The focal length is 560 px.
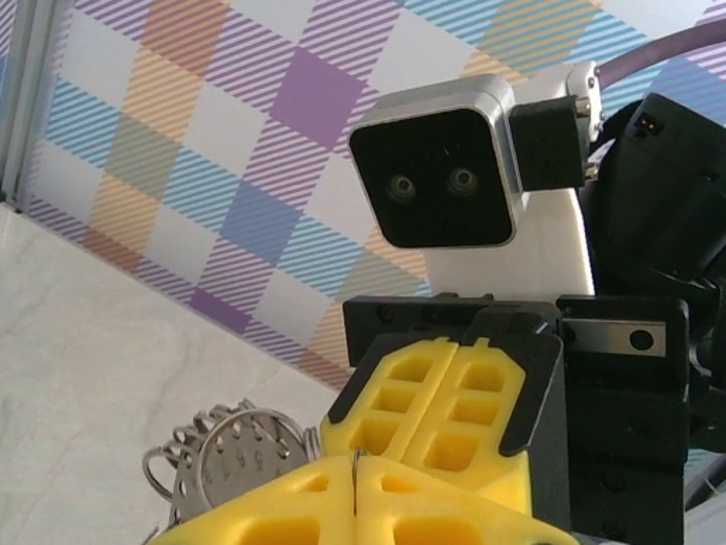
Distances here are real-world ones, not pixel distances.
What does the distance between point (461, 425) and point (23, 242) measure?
0.696 meters

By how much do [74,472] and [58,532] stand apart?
2.15 inches

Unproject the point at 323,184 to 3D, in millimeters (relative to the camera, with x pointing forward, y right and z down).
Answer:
(685, -49, -109)

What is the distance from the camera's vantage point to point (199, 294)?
2.557 ft

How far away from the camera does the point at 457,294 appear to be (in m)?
0.182

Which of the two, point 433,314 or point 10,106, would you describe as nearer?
point 433,314

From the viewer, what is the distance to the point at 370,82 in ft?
2.061

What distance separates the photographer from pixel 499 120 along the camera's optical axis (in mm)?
140

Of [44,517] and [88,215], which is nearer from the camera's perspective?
[44,517]

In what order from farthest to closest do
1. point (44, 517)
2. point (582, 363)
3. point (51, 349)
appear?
point (51, 349) → point (44, 517) → point (582, 363)

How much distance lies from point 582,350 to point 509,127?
66 millimetres

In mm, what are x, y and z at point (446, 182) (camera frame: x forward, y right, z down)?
(154, 23, -25)

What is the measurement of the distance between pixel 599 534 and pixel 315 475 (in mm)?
114

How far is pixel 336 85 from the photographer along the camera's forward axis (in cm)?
63.6

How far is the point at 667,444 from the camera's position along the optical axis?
0.483ft

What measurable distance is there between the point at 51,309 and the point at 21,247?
111 millimetres

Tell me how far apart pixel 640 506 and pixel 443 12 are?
0.553 metres

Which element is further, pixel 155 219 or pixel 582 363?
pixel 155 219

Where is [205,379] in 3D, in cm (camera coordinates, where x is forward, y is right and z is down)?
(61.9, -17.8, 12.0)

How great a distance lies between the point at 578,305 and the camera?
16.0 cm

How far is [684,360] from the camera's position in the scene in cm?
14.6

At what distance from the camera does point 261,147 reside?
681 millimetres

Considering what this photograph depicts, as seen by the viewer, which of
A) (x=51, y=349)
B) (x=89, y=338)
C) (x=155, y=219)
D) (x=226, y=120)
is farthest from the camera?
(x=155, y=219)
